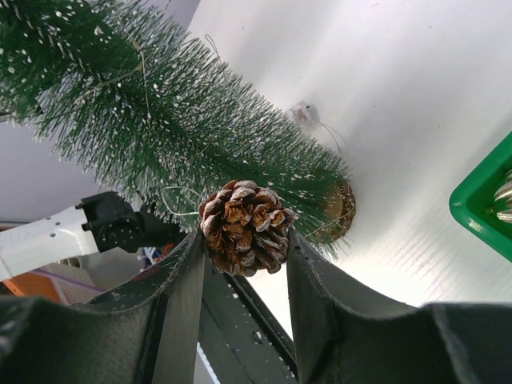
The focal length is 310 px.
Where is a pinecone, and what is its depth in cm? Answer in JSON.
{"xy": [244, 223], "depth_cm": 13.3}
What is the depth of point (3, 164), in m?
0.64
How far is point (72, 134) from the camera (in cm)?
16.8
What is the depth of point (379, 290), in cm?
32.9
